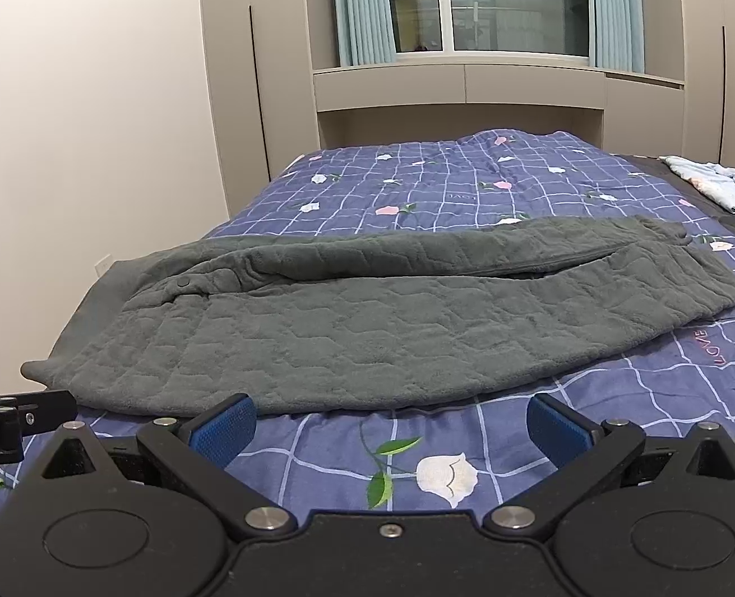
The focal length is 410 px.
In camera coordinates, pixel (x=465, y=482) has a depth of 244 mm.
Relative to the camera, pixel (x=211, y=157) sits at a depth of 1917 mm.
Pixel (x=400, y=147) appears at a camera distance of 1327 mm.
